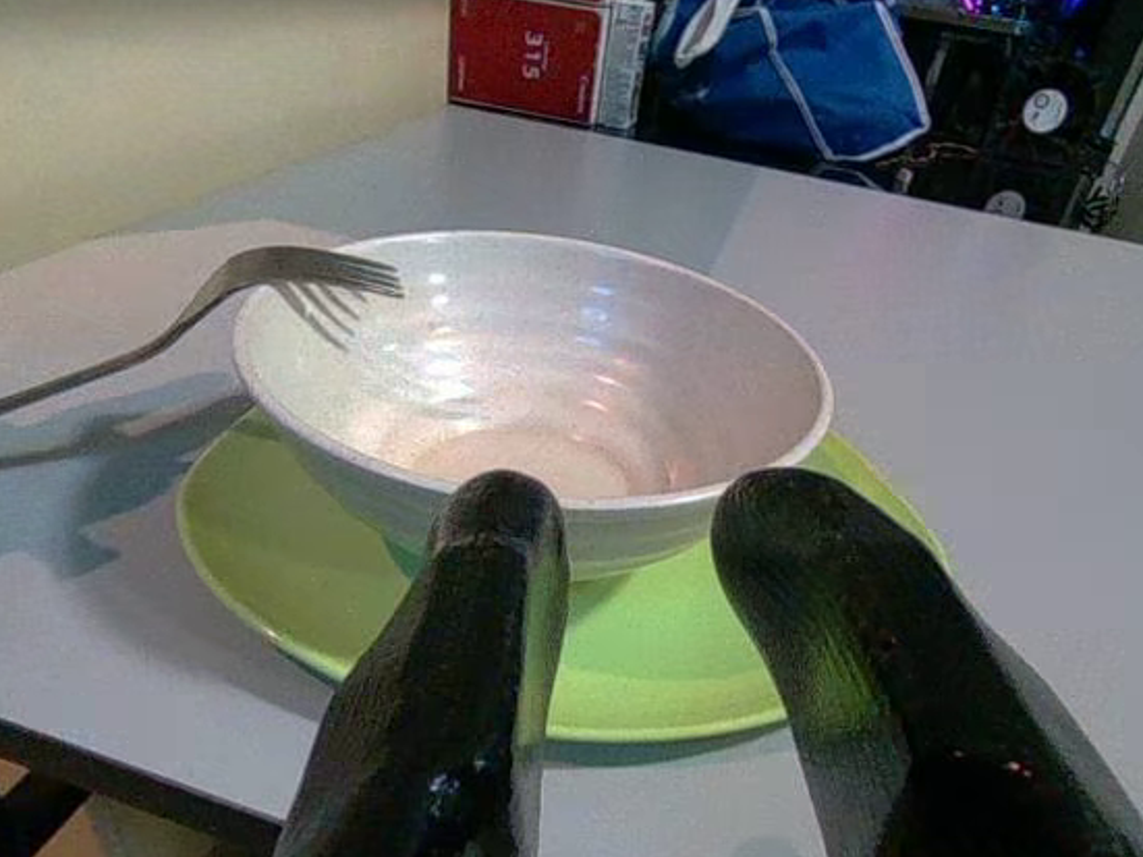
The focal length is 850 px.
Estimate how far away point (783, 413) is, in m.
0.235
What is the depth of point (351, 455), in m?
0.171
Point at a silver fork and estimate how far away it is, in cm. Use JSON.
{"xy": [276, 264], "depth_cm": 23.8}
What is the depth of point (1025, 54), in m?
0.935
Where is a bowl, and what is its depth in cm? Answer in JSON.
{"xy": [600, 370], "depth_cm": 28.7}
